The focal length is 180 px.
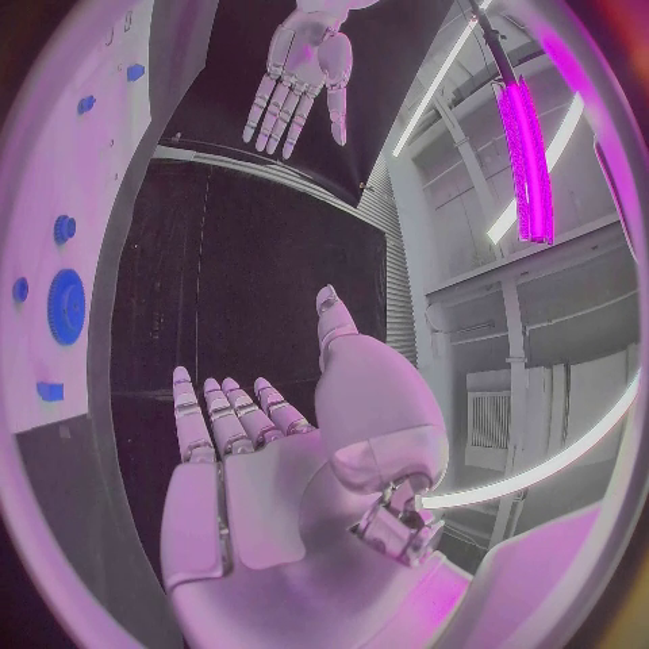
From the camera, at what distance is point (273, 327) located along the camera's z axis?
0.85 metres

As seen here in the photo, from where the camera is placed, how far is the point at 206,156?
58.2 cm

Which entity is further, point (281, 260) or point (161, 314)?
point (281, 260)

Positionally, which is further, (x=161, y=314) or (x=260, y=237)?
(x=260, y=237)

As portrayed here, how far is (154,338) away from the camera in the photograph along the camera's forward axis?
0.56 meters

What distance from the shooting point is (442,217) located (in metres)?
1.96

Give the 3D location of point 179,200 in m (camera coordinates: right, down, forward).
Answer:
(-0.584, -0.416, 0.563)

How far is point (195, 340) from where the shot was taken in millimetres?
666

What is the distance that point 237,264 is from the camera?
2.459 ft

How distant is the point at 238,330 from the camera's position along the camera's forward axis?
2.515ft

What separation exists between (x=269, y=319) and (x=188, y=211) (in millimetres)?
541

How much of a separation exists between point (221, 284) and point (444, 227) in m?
2.60

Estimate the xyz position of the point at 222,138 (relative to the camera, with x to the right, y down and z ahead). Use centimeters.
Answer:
(-43.1, -66.9, 58.6)

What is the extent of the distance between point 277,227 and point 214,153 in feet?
1.40

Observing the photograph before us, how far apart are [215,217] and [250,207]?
6.70 inches

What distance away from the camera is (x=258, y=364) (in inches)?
32.05

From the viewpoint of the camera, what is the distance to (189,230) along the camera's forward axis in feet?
2.02

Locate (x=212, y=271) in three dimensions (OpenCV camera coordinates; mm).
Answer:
(-454, -184, 695)

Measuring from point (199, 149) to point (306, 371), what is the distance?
1.01 m

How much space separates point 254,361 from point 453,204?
271.4 centimetres
